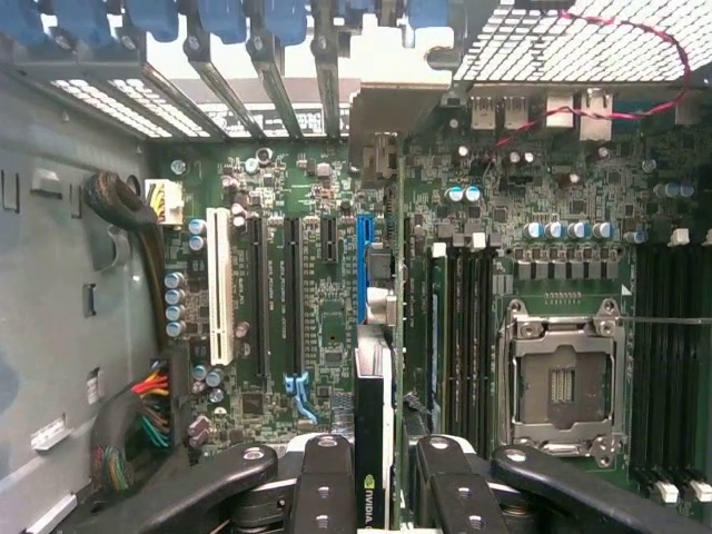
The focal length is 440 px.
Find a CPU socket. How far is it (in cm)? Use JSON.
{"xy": [567, 361], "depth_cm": 25.5}
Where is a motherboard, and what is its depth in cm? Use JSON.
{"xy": [547, 241], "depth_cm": 25.3}
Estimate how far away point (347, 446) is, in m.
0.108
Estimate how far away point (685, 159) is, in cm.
25.2
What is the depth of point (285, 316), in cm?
25.2
